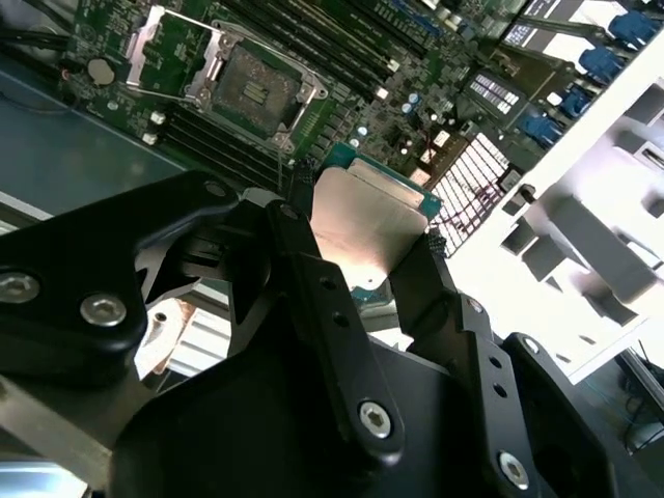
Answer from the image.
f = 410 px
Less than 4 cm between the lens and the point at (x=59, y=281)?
Nope
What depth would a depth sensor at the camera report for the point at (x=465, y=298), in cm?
11.9 cm
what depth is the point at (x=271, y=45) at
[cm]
32.0 cm
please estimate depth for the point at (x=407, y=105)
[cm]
33.6 cm
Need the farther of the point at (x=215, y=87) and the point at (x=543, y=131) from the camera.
The point at (x=215, y=87)
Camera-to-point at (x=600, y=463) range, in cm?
8.1 cm
